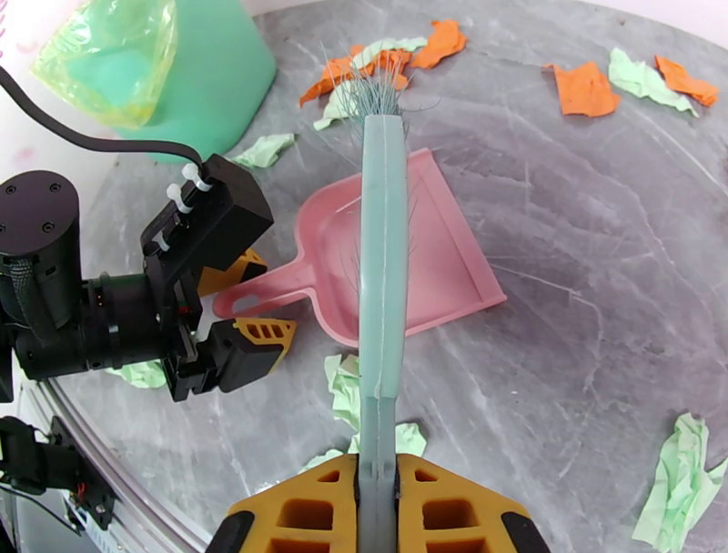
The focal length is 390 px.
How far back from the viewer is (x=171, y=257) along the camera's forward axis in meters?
0.20

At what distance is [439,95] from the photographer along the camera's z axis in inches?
13.42

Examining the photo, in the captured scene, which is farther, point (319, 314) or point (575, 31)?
point (575, 31)

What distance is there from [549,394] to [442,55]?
1.104 feet

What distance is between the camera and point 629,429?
196 mm

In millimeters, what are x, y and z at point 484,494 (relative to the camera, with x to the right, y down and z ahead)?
(23, 46, 69)

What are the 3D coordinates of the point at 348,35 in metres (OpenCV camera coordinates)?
(-0.033, -0.319, 0.430)

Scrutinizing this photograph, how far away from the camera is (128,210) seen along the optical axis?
456mm

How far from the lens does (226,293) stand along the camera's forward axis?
0.901ft

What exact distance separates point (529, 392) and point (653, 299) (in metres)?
0.12

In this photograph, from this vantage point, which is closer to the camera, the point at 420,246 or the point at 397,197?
the point at 397,197

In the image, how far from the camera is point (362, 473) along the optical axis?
7.4cm

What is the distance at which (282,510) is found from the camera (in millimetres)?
66

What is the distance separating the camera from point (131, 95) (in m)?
0.28

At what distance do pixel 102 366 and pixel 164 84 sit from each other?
0.845 ft

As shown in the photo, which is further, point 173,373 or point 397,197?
point 173,373

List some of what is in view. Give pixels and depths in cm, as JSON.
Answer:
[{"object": "brush", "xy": [380, 236], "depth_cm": 7.5}]

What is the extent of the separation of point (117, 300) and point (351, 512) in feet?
0.63
